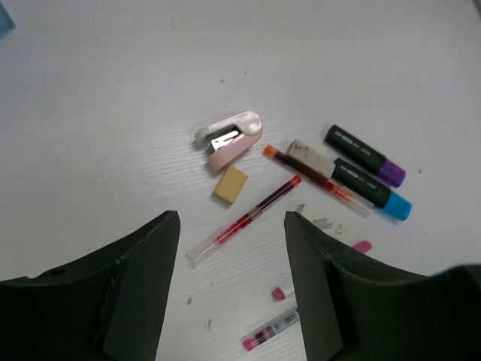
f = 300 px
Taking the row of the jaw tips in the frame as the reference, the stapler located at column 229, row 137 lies above it.
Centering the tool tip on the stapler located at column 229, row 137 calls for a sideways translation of 0.006 m to the left.
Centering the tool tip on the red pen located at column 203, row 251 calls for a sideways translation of 0.031 m to the left.
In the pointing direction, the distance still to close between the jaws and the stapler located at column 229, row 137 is 0.136 m.
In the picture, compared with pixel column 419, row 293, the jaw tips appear higher.
